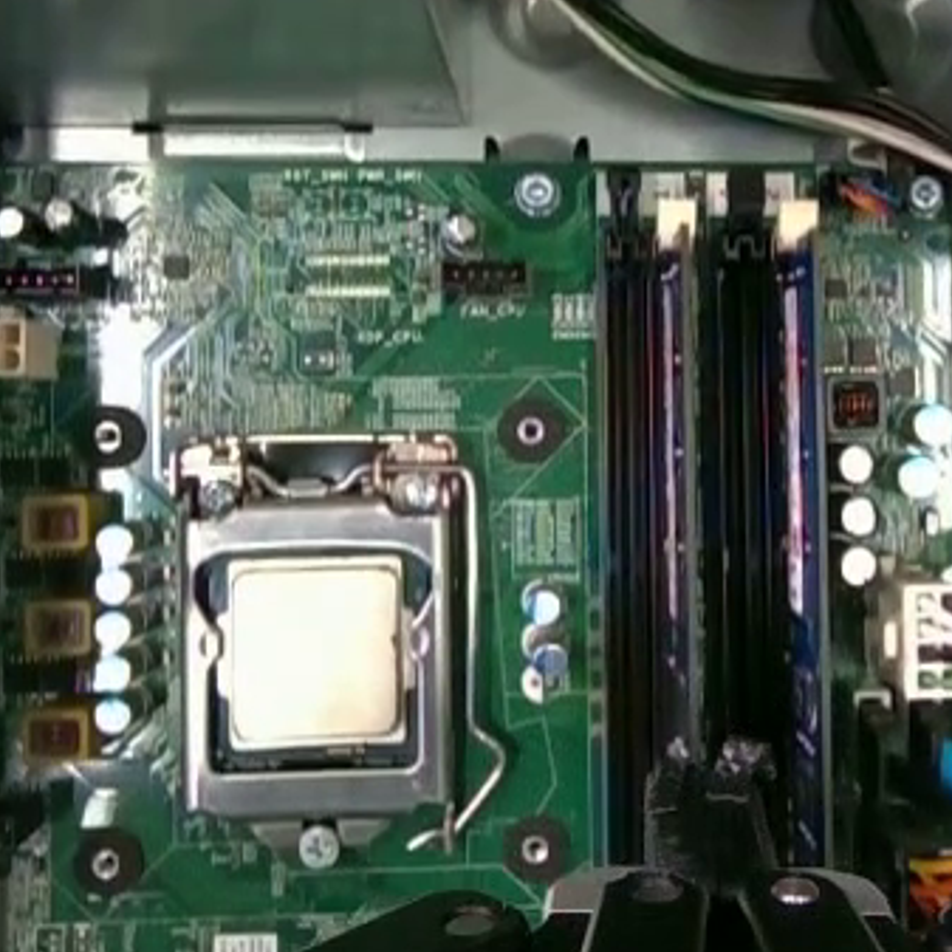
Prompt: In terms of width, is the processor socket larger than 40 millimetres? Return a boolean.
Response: False

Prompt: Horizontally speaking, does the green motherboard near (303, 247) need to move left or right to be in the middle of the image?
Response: Right.

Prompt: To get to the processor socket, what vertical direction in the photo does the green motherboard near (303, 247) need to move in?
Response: Down.

